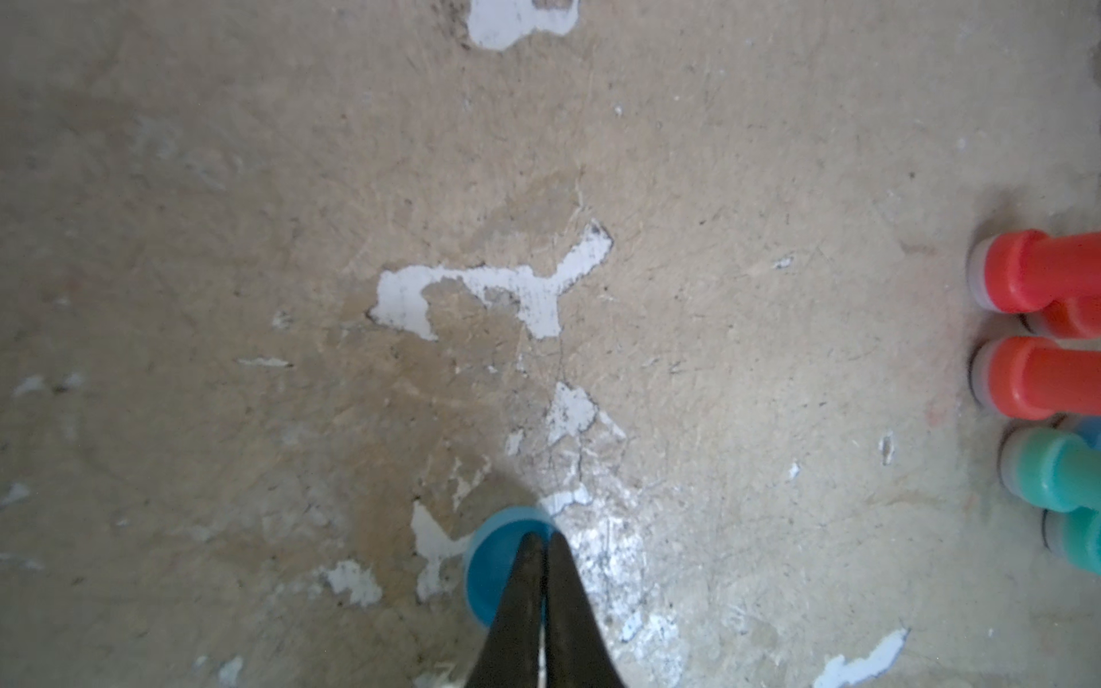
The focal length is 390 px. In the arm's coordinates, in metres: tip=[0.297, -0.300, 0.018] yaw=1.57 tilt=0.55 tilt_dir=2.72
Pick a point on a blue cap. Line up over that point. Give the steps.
Blue cap: at (485, 575)
Spot straight below the gripper: (540, 544)
Error right in the picture ≈ -0.015 m
Error up in the picture ≈ -0.001 m
Picture right, in the arm's axes = (cos(yaw), sin(yaw)) = (cos(1.57), sin(1.57)) = (0.001, 1.000)
Picture up, in the arm's axes = (-sin(yaw), cos(yaw)) = (-1.000, 0.001)
Move = error right × picture right + error up × picture up = -0.015 × (0.001, 1.000) + (-0.001) × (-1.000, 0.001) = (0.001, -0.015) m
Goal = tip + move = (0.297, -0.300) + (0.001, -0.015) = (0.298, -0.315) m
Distance to move = √(0.001² + (-0.015)²) = 0.015 m
Lined up before the move (within 0.02 m)? 0.015 < 0.02, so yes
